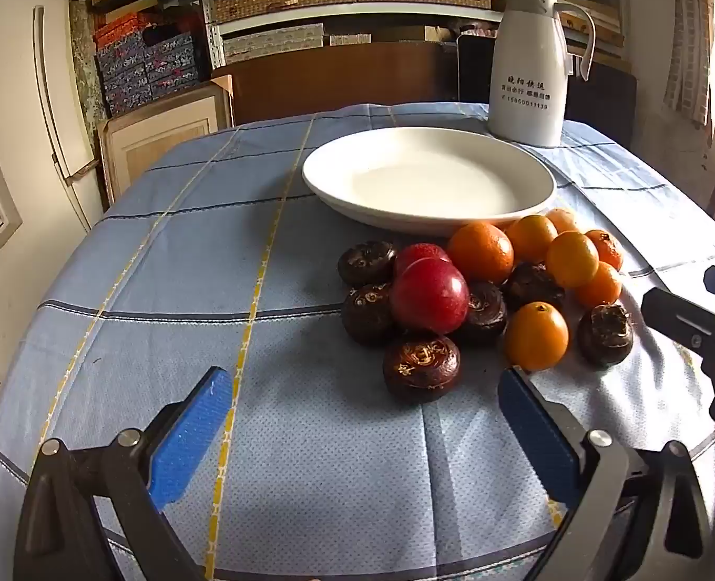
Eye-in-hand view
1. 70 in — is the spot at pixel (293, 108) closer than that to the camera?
Yes.
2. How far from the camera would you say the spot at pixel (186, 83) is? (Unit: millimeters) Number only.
1004
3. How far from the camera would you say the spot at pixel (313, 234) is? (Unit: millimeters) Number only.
279
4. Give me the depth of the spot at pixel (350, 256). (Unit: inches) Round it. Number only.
9
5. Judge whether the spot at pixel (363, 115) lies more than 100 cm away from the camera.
No.
